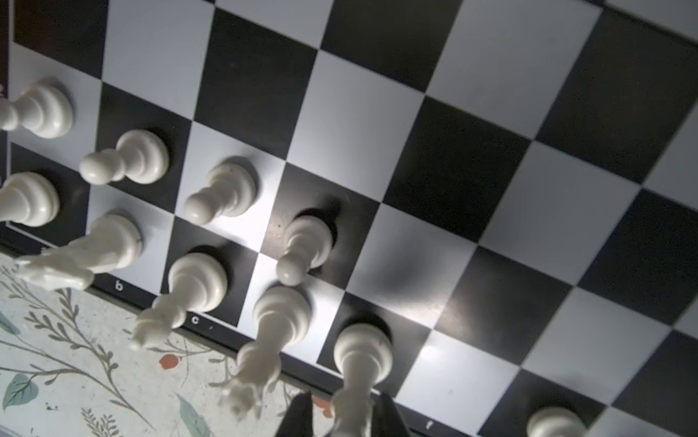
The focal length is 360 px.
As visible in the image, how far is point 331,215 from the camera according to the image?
0.371 ft

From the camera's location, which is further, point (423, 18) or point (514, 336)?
point (514, 336)

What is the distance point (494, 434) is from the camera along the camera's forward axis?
0.430ft

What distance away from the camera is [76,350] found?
17.3 centimetres

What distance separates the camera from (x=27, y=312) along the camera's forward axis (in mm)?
170

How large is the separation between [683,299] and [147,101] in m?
0.17

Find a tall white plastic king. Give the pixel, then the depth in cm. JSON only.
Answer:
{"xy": [362, 358], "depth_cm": 11.5}

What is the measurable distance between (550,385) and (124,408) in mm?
195

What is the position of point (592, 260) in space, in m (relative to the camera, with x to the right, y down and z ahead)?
(0.072, 0.012, 0.106)

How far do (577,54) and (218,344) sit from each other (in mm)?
144

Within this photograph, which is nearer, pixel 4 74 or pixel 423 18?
pixel 423 18

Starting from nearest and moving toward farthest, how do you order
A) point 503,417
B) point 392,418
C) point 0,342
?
point 392,418 → point 503,417 → point 0,342

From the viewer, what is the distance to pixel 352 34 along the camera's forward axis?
96mm

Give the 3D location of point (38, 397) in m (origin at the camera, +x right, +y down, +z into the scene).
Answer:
(-0.165, 0.089, 0.188)

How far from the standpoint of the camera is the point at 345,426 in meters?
0.09

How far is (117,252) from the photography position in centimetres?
11.9

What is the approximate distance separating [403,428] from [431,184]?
0.197 ft

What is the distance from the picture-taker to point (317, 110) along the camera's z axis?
10.3 cm
